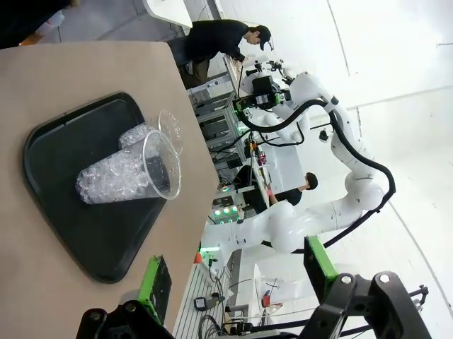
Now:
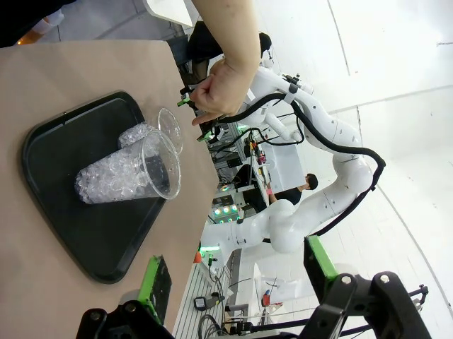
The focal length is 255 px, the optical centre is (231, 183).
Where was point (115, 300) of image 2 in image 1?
[115, 300]
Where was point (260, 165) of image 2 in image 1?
[260, 166]
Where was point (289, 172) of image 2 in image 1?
[289, 173]
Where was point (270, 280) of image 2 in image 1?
[270, 280]
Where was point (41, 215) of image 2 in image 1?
[42, 215]
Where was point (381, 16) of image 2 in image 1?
[381, 17]
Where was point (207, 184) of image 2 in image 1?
[207, 185]
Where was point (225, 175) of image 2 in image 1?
[225, 176]
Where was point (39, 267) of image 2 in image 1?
[40, 267]
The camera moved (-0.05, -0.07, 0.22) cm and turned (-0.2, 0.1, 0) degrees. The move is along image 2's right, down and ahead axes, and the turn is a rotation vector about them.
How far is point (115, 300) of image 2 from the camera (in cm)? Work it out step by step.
Match in image 1: (115, 300)
Lens distortion: too large to triangulate
Depth ≈ 35.8 cm
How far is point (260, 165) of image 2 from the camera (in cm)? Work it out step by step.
Match in image 1: (260, 166)
Lens distortion: small
Corrected for the turn = (260, 166) rotated by (0.2, -0.1, 0) degrees = (260, 165)
Parallax in x = 260 − 260 = 0 px, too small to triangulate
Depth ≈ 294.4 cm
